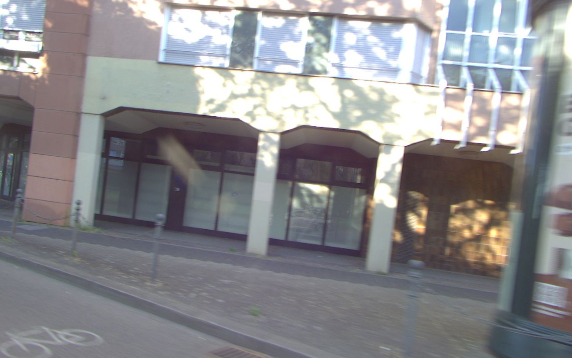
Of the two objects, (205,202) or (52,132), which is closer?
(52,132)

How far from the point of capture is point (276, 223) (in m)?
12.9

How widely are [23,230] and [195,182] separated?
5229mm

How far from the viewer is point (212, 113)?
10.5 metres

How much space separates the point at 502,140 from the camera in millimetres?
9856

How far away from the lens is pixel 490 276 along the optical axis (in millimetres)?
11966

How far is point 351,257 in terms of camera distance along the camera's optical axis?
41.2 ft

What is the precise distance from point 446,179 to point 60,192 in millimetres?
11299

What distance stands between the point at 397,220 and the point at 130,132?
29.8 feet

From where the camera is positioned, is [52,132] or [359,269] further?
[52,132]

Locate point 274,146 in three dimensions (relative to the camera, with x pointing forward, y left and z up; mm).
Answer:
(10316, 297, 807)

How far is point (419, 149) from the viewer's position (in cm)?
1161

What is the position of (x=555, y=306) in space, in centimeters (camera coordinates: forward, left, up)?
(420, -285, -131)

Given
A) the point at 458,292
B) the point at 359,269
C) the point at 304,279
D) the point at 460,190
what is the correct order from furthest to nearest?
the point at 460,190 → the point at 359,269 → the point at 458,292 → the point at 304,279

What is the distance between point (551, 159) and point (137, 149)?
49.3ft

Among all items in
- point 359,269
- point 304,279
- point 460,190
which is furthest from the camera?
point 460,190

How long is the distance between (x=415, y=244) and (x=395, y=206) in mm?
2920

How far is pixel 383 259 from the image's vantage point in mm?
9882

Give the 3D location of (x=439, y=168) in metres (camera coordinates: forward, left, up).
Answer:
(12.36, -4.73, 0.30)

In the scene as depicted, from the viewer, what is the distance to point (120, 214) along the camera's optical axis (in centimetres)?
1339

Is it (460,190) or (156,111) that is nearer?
(156,111)

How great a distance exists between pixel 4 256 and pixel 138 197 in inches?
264

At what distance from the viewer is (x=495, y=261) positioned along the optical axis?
1200cm
